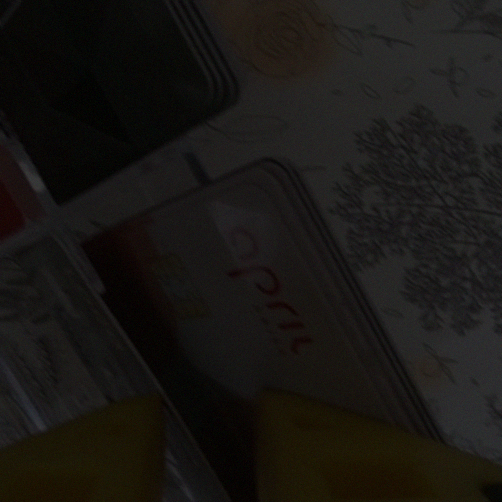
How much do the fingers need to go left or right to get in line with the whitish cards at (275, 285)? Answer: 0.3 in right
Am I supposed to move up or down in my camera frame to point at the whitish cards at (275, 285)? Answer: up
